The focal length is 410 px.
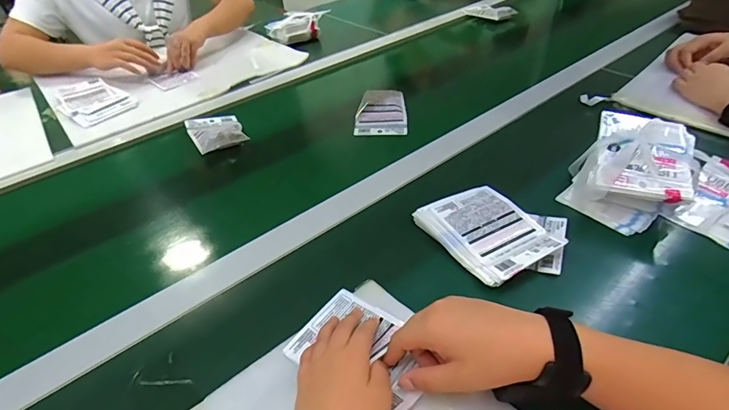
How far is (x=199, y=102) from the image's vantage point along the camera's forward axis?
85.0 cm

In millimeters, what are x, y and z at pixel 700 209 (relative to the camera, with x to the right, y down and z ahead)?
(430, 6, 541)

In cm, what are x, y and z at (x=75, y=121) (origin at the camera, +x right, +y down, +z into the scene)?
(-57.5, -16.6, 79.8)

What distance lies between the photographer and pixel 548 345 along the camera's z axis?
32.7cm

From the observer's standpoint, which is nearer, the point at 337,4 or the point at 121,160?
the point at 121,160

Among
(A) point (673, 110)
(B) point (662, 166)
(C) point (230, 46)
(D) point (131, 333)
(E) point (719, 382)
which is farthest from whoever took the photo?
(C) point (230, 46)

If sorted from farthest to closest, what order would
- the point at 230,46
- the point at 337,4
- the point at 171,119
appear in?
the point at 337,4, the point at 230,46, the point at 171,119

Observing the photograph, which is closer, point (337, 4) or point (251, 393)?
point (251, 393)

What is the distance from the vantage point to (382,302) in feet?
1.494

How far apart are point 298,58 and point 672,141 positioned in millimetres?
753

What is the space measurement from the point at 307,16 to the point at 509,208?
85.2 cm

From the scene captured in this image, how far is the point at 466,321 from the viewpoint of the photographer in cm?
34.7

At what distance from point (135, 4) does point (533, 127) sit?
1.028 meters

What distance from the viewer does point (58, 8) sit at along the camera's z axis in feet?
3.190

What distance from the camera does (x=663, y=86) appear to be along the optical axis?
29.70 inches

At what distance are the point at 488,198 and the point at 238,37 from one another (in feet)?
2.925

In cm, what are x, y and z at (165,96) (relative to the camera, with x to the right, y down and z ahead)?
(-43.4, -23.6, 88.0)

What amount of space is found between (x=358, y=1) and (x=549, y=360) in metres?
1.318

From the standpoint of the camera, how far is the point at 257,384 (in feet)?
1.313

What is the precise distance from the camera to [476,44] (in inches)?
52.50

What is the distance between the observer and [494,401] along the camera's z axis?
37.3cm

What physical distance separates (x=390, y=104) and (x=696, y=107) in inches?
20.50

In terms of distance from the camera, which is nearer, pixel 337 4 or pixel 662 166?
pixel 662 166
